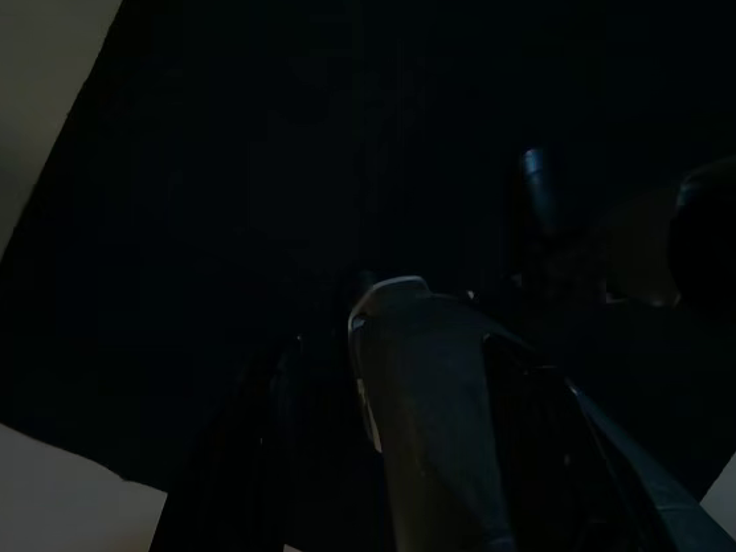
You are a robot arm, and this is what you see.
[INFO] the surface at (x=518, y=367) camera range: 93 millimetres.
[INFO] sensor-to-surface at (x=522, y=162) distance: 579 millimetres.
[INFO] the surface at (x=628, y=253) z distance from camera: 343 millimetres.
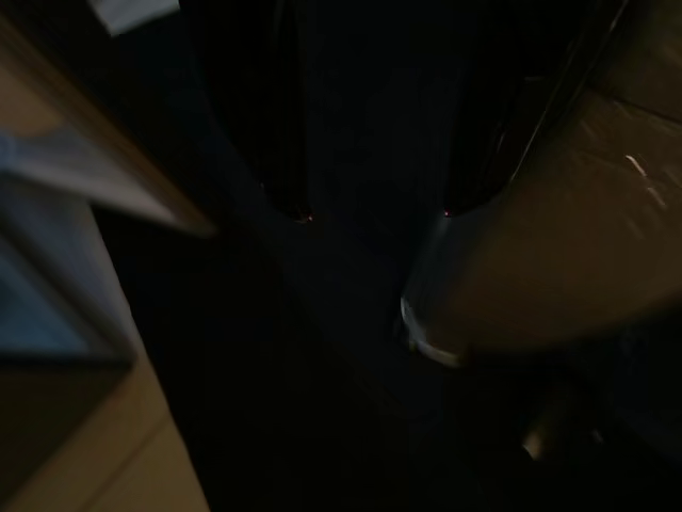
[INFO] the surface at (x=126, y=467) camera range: 584 millimetres.
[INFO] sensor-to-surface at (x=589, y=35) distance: 60 millimetres.
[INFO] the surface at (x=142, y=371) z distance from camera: 614 millimetres.
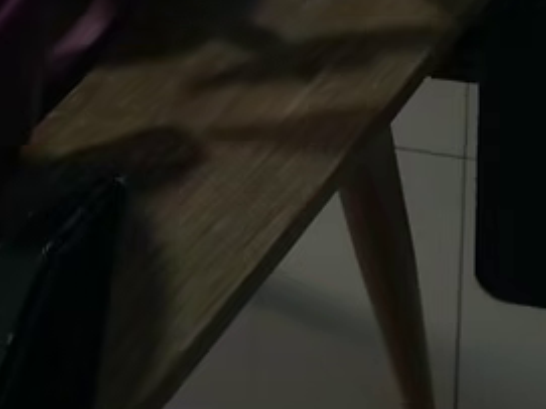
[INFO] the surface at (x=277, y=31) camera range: 238 millimetres.
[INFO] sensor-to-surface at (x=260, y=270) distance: 182 millimetres.
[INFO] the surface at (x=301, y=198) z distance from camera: 193 millimetres.
